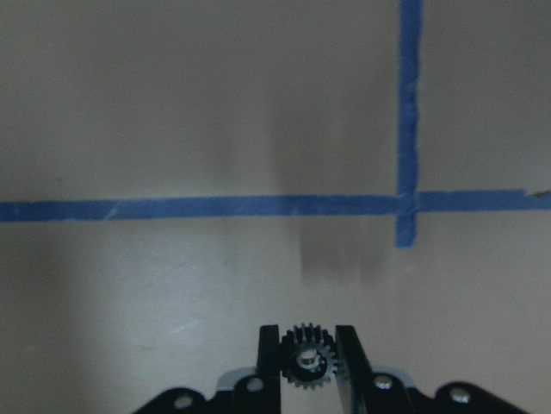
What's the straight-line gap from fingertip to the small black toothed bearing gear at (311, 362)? 0.8cm
